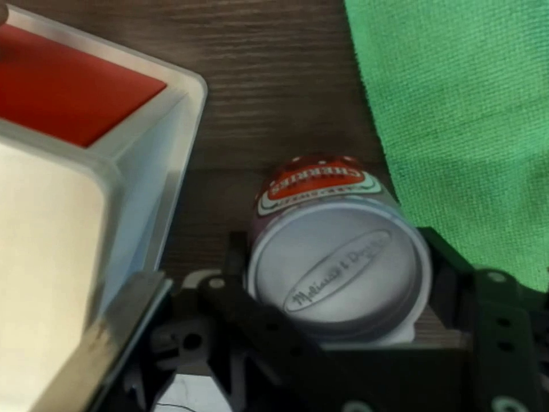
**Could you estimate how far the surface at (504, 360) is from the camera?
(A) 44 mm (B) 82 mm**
B

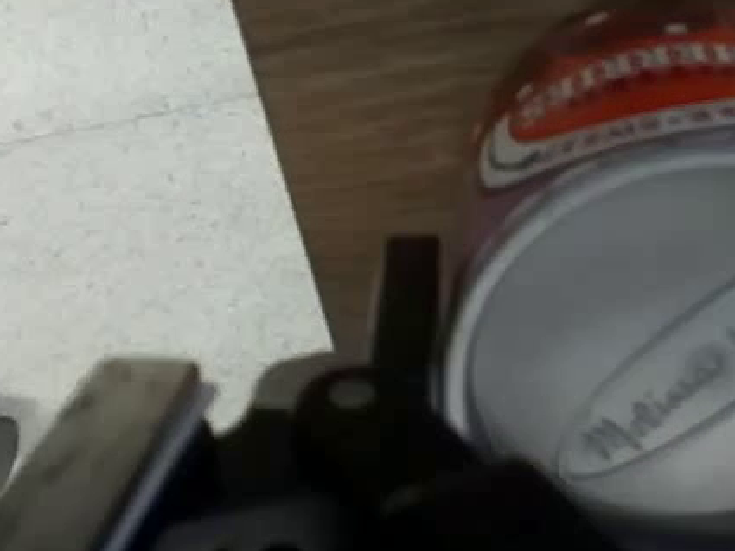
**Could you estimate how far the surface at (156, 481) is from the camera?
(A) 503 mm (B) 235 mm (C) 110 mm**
C

